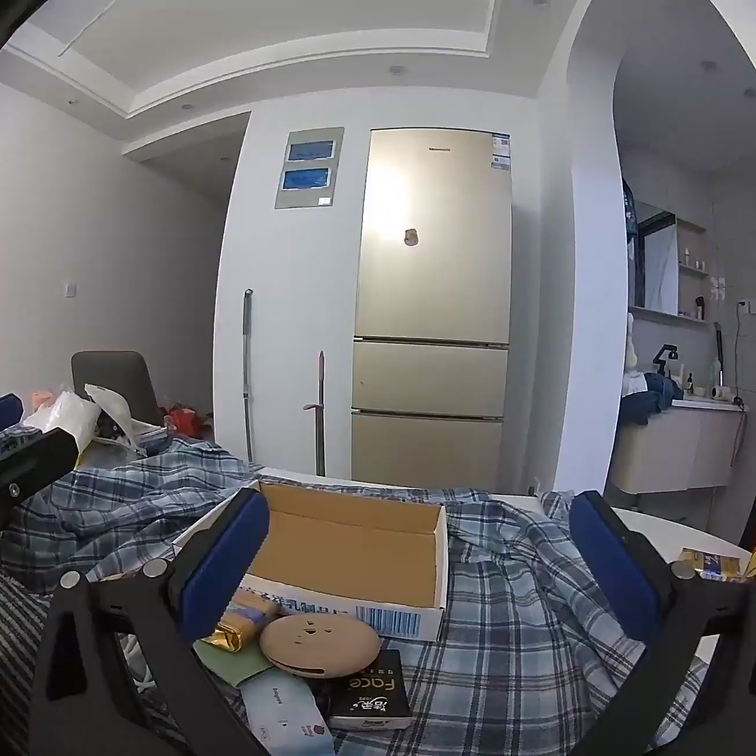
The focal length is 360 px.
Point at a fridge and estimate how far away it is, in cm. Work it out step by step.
Location: (435, 253)
Endpoints: (357, 304), (509, 312)
Size in pixels = √((509 - 357)² + (312 - 304)²) = 152 px
True size ≈ 51.2 cm
Distance from the camera = focal length × true size / size in pixels = 360 × 51.2 / 152 = 121.3 cm
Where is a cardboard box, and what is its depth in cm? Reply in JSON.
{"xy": [364, 557], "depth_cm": 34.7}
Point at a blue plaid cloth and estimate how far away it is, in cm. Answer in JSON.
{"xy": [532, 655], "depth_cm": 21.0}
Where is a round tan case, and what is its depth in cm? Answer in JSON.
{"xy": [302, 644], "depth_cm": 17.7}
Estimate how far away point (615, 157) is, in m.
1.103
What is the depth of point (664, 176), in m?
1.466
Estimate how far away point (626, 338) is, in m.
1.214
